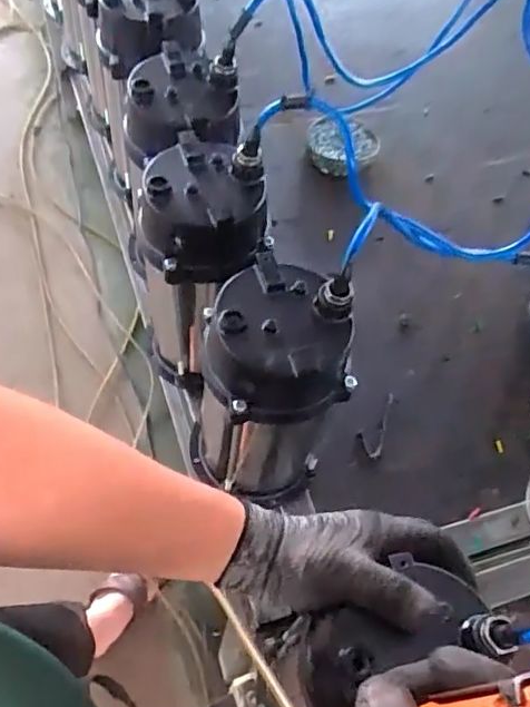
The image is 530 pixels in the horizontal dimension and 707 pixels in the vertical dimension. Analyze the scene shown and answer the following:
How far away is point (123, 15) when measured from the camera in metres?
0.701

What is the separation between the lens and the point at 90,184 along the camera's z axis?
1758mm

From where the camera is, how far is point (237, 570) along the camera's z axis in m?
0.381

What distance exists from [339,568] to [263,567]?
0.048 metres

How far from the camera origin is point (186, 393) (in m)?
0.722

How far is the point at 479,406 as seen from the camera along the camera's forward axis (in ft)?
2.509

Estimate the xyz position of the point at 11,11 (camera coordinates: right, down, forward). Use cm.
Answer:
(-91.1, -121.5, 230.6)

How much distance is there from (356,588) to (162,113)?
480mm

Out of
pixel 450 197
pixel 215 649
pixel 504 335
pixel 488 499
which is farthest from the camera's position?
pixel 215 649

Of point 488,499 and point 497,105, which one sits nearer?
point 488,499

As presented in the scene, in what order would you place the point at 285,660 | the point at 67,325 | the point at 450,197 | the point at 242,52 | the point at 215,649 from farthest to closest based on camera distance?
the point at 67,325 > the point at 215,649 > the point at 242,52 > the point at 450,197 > the point at 285,660

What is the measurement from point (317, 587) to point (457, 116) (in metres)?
0.921

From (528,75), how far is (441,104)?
14.6cm

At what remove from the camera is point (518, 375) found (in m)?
0.779

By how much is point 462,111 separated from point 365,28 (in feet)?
0.850

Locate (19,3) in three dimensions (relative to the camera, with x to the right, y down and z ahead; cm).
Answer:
(-88.6, -124.7, 231.7)

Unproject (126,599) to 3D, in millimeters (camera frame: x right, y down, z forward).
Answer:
(-284, 506, 1234)

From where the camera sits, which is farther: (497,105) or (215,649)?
(215,649)

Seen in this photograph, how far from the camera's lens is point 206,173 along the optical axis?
0.575 m

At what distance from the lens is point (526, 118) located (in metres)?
1.123

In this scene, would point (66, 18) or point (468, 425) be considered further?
point (66, 18)

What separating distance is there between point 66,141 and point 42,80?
28.5 centimetres

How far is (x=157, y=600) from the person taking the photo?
1.276 metres
